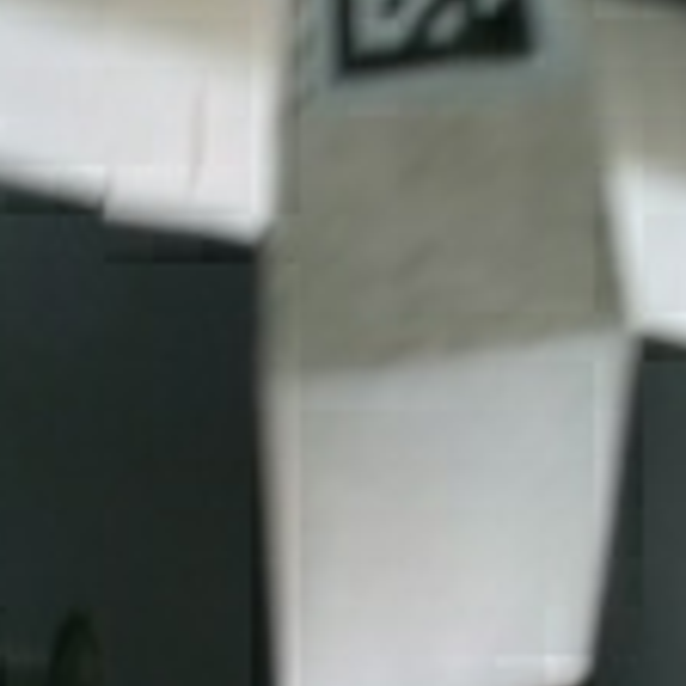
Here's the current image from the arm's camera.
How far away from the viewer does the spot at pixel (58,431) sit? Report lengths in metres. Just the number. 0.250
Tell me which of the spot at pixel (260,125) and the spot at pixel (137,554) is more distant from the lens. spot at pixel (137,554)
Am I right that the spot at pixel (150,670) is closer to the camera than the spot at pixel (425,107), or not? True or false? False
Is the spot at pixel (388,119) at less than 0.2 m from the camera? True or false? True
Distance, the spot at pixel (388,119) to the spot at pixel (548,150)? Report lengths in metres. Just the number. 0.015
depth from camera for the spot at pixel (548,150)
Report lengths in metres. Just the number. 0.085
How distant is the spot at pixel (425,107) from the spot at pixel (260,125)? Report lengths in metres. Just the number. 0.080
